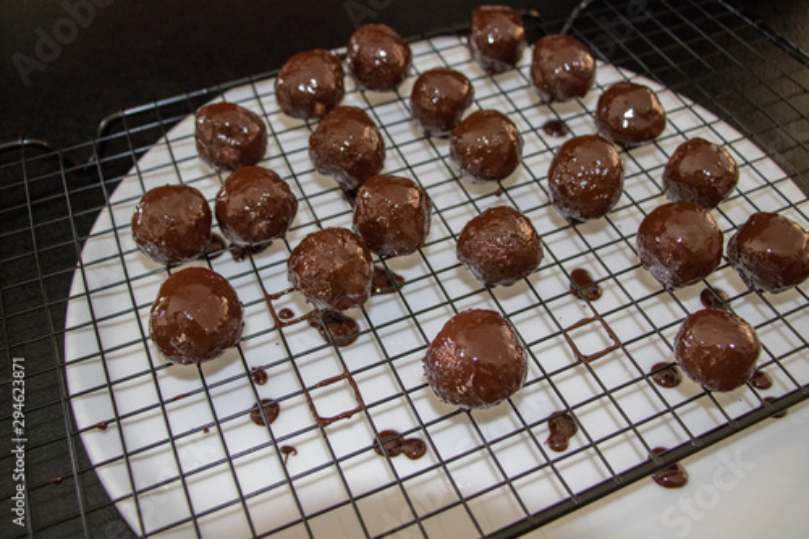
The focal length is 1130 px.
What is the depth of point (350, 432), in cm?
35.6
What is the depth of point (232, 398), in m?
0.36
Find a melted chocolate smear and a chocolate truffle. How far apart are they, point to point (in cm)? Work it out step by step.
Melted chocolate smear: at (400, 445), depth ≈ 35.4 cm
Chocolate truffle: at (476, 360), depth ≈ 34.4 cm
Gap in the image plane ≈ 3.6 cm
Depth gap = 35.4 − 34.4 = 1.0 cm
Straight-line distance = √(gap in the image plane² + depth gap²) = √(3.6² + 1.0²) = 3.7 cm
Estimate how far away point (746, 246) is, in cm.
37.9
